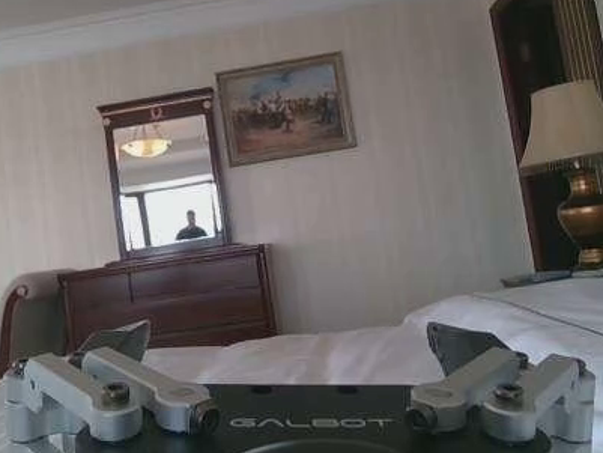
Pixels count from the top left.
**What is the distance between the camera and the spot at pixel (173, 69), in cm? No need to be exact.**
approx. 360cm

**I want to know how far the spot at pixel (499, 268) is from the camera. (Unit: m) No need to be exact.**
approx. 3.55m

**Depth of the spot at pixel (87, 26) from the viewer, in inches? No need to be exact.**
approx. 142in

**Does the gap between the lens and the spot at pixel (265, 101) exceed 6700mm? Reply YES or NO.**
NO

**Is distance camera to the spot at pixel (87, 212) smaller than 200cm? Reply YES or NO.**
NO

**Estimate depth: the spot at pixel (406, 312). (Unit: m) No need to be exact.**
approx. 3.55m

